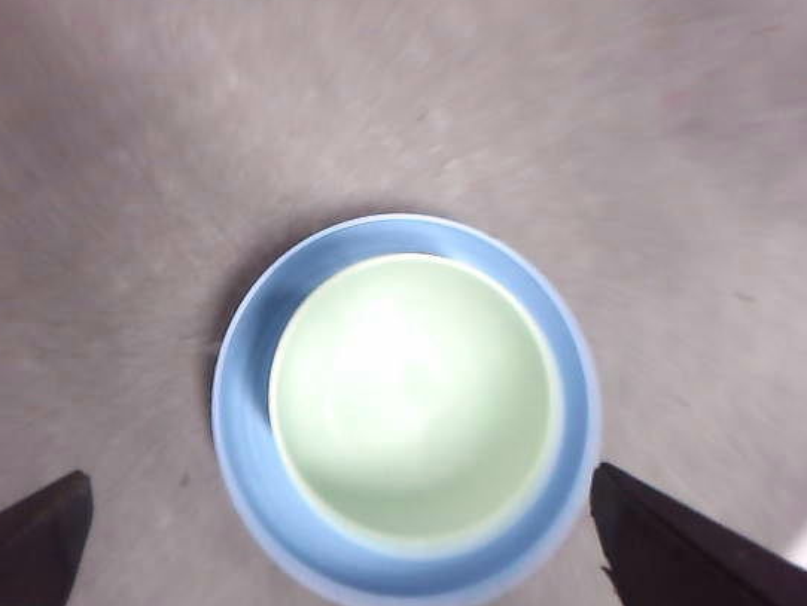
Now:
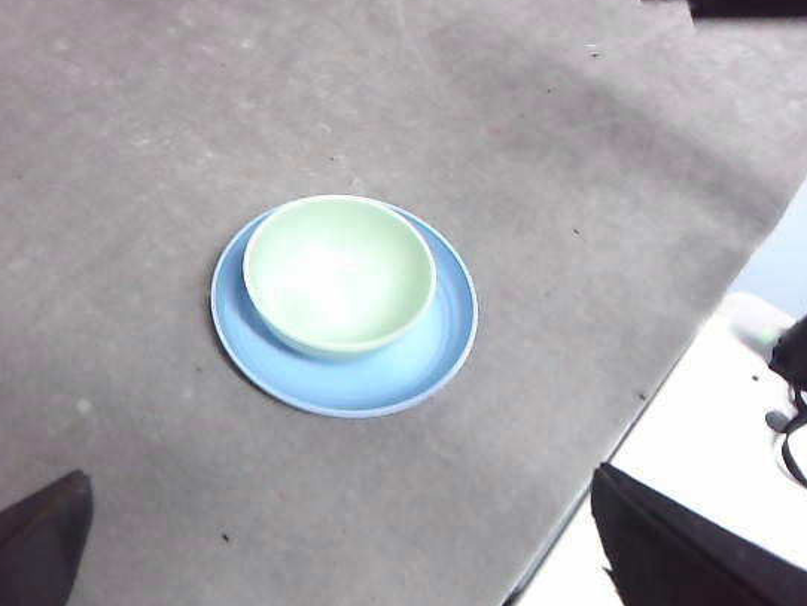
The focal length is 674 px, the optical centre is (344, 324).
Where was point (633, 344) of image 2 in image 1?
[775, 495]
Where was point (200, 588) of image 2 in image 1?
out of view
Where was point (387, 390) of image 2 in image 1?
[446, 552]
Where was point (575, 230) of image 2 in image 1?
[744, 296]
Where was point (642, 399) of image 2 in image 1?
hidden
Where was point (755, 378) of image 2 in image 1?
out of view
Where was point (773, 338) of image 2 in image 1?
out of view
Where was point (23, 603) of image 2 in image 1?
on the gripper
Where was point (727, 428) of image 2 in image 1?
out of view
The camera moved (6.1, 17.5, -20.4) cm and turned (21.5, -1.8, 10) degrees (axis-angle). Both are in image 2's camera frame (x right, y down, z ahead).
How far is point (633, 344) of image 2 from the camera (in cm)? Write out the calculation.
Same point in image 1: (775, 495)
Lens distortion: small
Corrected for the turn = (775, 495) rotated by (-21.5, 1.8, -10) degrees = (934, 712)
Shift in y = 712 - 344 = 368 px
Pixels from centre = 712 - 324 = 388 px
Depth = (focal length · move down - pixels from centre · move ahead) / shift = (674 · 17.5 - 388 · (-20.4)) / 368 = (11795 - (-7915.2)) / 368 = 19710.2 / 368 = 53.6 cm
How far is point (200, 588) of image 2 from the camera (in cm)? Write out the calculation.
Same point in image 1: out of view, so can't triangulate
Estimated depth ≈ 40.9 cm
